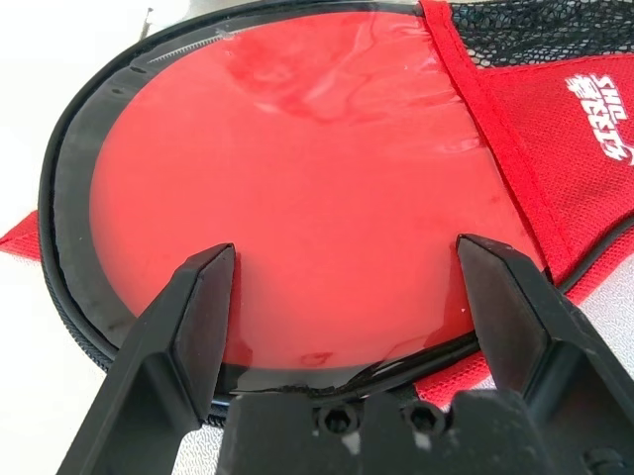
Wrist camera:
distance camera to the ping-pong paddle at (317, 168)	146 millimetres.
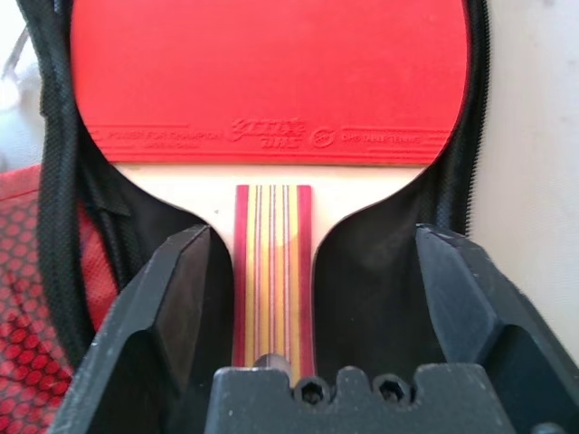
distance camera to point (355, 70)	129 millimetres.
